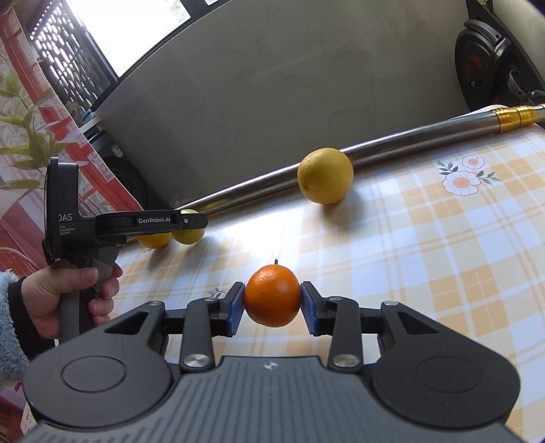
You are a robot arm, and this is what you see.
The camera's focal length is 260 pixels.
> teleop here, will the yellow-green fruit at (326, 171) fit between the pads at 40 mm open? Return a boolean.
false
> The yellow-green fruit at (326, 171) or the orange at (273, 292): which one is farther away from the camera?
the yellow-green fruit
